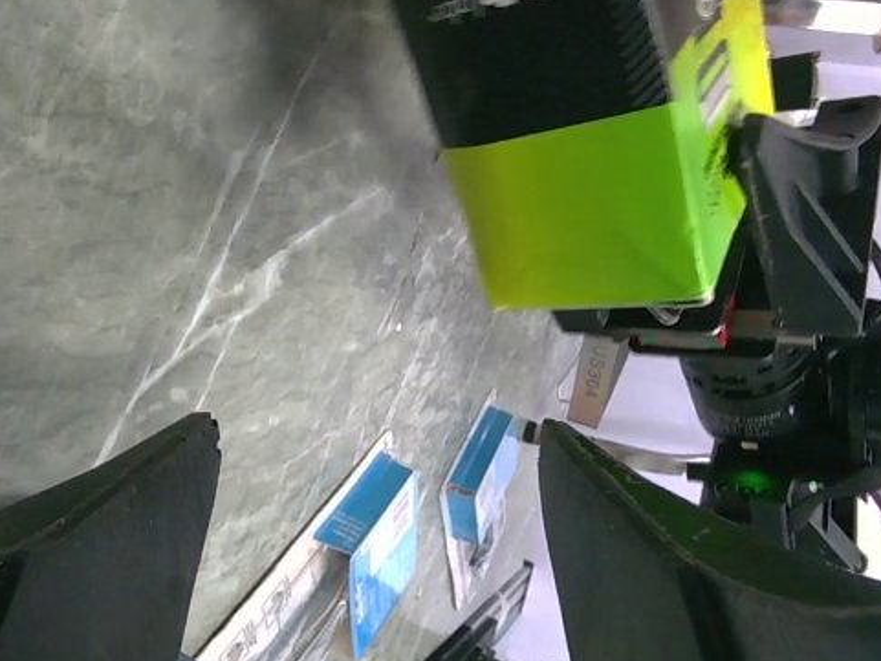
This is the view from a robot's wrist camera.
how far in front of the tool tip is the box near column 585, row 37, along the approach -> 5.3 centimeters
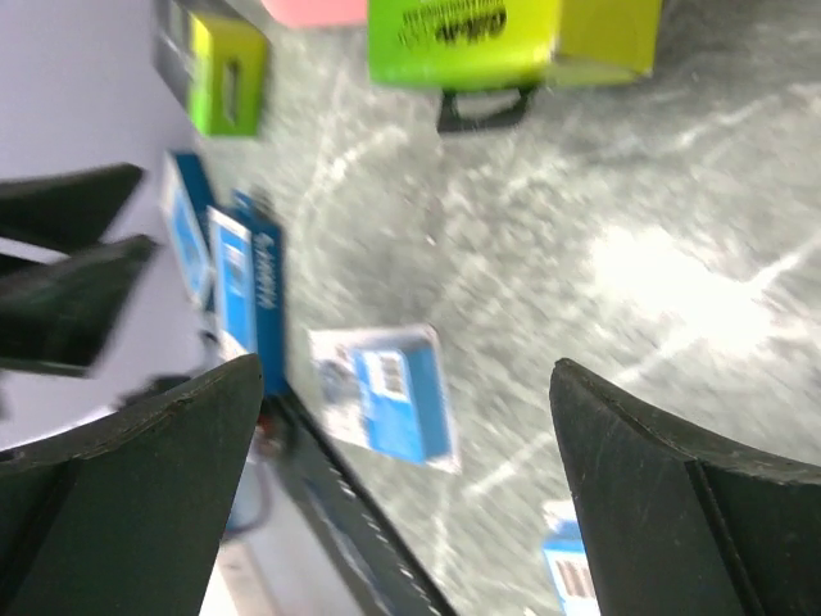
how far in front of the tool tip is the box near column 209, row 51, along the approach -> 37.2 centimeters
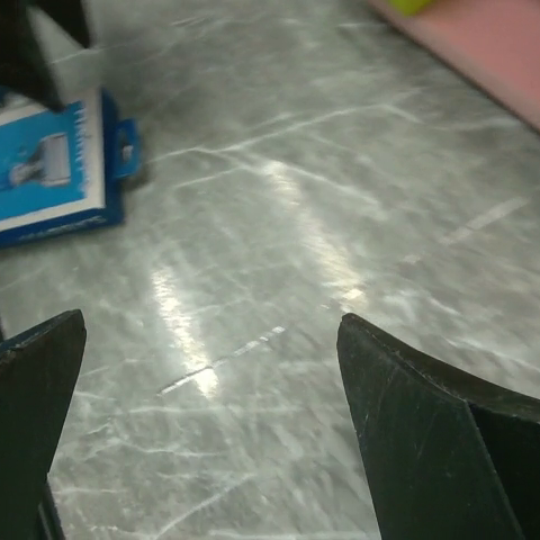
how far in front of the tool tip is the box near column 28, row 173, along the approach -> 20.9 centimeters
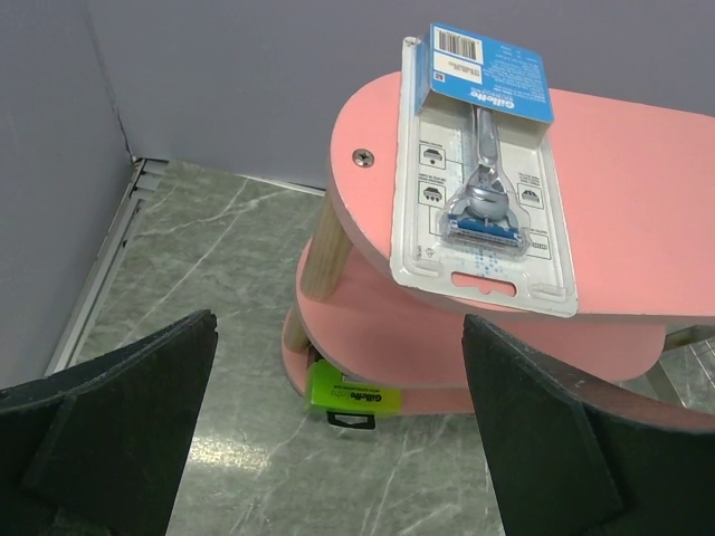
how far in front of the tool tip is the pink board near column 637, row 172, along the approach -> 16.4 centimeters
